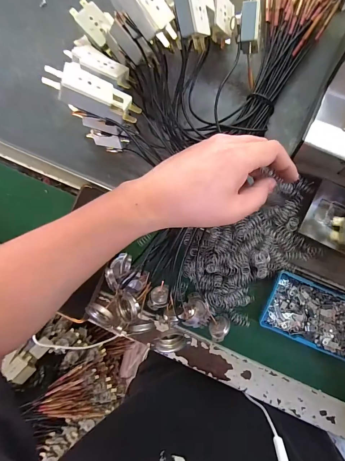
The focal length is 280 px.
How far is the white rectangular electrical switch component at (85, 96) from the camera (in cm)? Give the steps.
Endpoints: (44, 66), (136, 121)
Actual size ~ 9.3 cm
Size in pixels = sqrt((136 - 44)**2 + (121 - 66)**2) = 107 px
Distance = focal length * actual size / size in pixels = 280 * 9.3 / 107 = 24.3 cm
